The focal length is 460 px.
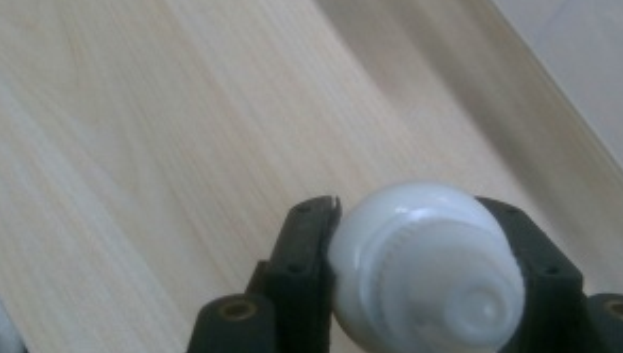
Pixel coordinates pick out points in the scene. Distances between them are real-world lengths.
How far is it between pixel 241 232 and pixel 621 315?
0.431 feet

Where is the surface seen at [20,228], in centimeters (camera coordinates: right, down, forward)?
(-10.7, 2.0, 18.1)

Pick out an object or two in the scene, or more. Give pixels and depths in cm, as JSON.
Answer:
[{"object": "small white round bottle", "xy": [424, 271], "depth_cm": 6.5}]

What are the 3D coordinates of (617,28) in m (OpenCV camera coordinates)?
(0.119, -0.058, 0.171)

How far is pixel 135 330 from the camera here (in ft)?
0.563

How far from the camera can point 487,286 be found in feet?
0.198

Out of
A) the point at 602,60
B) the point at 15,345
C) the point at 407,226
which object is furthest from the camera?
the point at 15,345

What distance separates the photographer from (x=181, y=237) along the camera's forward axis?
0.574ft

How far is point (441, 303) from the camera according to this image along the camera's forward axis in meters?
0.062

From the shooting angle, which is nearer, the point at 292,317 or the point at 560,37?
the point at 292,317

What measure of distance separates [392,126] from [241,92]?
0.192 feet

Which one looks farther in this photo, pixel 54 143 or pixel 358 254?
pixel 54 143

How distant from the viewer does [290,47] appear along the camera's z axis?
182 mm

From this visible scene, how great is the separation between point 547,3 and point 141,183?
0.170m

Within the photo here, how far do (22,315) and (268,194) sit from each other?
0.100 m

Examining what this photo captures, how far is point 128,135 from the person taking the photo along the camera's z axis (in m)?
0.182

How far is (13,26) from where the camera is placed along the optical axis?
0.193 m

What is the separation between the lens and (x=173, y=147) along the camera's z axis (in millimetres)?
180
